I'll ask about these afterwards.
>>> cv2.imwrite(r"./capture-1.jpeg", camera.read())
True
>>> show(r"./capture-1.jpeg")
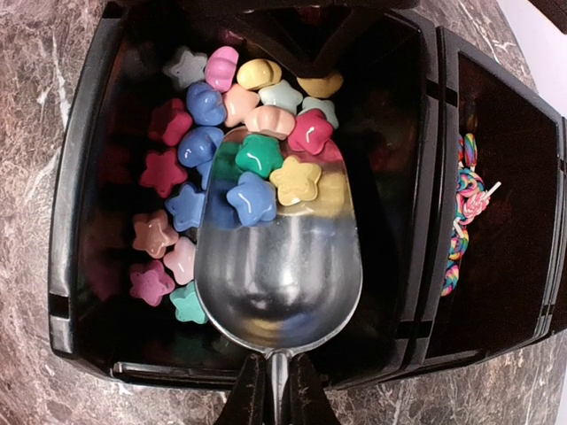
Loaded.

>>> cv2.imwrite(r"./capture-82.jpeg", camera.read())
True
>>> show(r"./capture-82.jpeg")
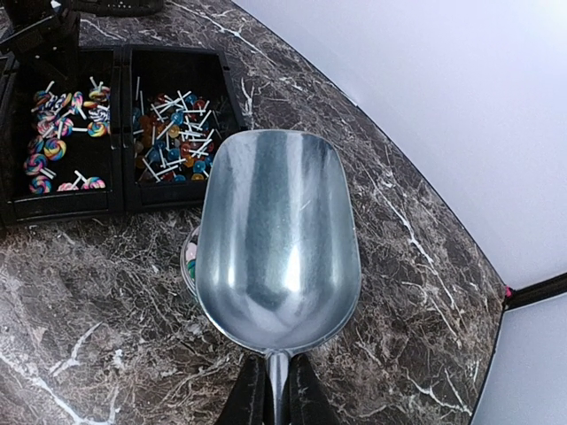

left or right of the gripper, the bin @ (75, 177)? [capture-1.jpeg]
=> left
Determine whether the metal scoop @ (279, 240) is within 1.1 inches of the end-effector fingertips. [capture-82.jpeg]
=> no
